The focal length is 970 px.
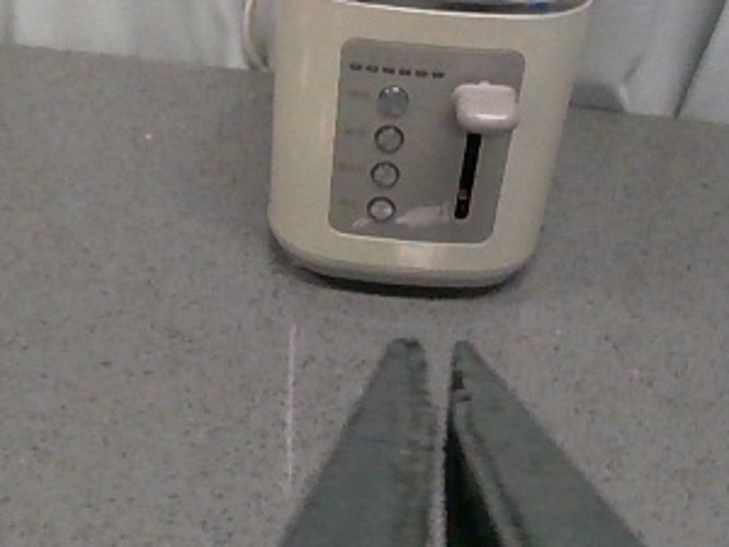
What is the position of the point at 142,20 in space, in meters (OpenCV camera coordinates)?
(-0.169, -0.192, 0.720)

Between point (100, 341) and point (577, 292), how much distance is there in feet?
0.852

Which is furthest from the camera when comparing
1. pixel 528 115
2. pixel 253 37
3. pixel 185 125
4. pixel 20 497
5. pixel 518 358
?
pixel 253 37

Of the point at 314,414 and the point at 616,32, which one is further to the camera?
the point at 616,32

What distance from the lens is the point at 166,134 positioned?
65.1 centimetres

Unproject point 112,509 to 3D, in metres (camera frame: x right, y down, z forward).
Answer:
(-0.105, 0.098, 0.409)

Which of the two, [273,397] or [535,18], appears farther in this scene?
[273,397]

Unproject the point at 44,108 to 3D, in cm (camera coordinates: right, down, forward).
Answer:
(-22.5, -11.6, 66.7)

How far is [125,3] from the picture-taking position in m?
0.710

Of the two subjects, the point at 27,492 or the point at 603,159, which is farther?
the point at 603,159

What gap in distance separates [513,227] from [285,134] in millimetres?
127

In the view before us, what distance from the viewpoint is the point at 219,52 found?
735 mm

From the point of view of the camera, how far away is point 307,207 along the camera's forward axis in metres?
0.497

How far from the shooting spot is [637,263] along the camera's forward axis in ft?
1.897

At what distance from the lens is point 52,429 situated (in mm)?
440

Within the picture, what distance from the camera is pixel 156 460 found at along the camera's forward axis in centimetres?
43.2

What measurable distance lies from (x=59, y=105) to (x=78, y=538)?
369 mm

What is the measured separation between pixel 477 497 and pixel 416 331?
1.414 feet

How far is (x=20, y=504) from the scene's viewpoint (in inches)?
16.06

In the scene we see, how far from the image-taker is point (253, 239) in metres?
0.564

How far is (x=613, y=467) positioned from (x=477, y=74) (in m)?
0.190

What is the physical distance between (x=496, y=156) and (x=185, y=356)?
0.181 m

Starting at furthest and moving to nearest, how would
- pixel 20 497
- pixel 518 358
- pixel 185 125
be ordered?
pixel 185 125
pixel 518 358
pixel 20 497
